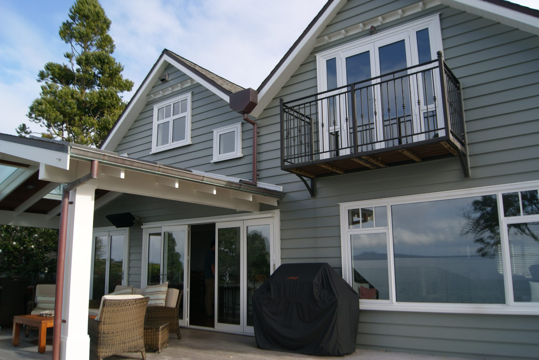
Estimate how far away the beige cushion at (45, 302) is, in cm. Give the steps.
Edge pixels: (35, 301), (55, 301)
Real size ≈ 36.1 cm
Apparent size = 55 − 35 = 20 px
Focal length ≈ 400 px
Distance from the camera = focal length × real size / apparent size = 400 × 36.1 / 20 = 722.0 cm
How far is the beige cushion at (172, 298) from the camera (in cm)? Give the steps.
Edge pixels: (173, 288), (170, 307)
Real size ≈ 32.7 cm
Apparent size = √((173 − 170)² + (307 − 288)²) = 19 px
Distance from the camera = focal length × real size / apparent size = 400 × 32.7 / 19 = 688.4 cm
